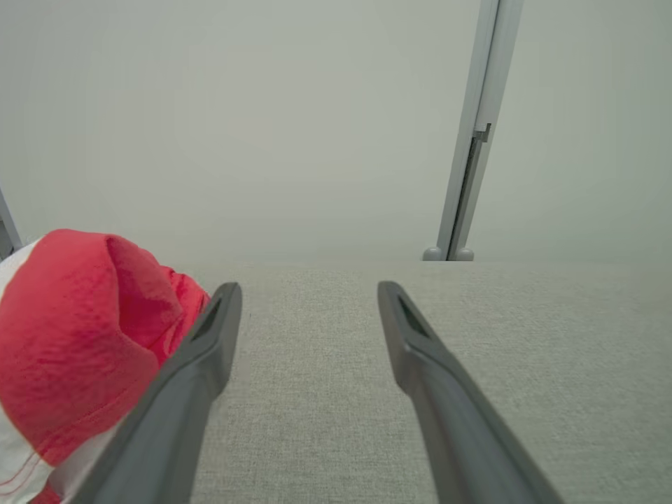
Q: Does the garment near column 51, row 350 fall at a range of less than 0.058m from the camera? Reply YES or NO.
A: NO
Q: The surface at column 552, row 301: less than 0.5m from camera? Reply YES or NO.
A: YES
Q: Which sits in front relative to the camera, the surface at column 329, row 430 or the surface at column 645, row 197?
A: surface at column 329, row 430
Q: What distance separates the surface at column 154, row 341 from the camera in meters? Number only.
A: 0.201
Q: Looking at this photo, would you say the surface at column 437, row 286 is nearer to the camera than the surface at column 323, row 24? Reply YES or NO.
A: YES
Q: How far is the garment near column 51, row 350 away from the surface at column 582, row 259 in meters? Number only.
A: 0.945
